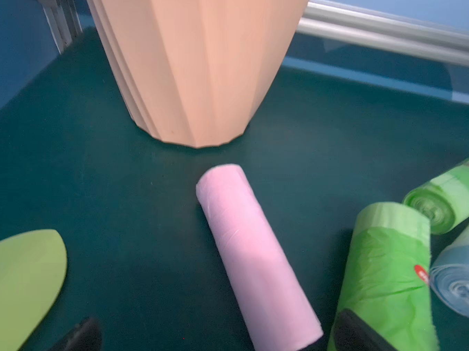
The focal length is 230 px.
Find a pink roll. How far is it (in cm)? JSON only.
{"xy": [283, 324], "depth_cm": 13.1}
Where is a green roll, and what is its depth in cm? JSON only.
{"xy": [384, 292], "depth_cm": 14.3}
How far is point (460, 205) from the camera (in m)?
0.201
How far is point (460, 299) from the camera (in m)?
0.174
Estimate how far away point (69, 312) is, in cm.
15.3
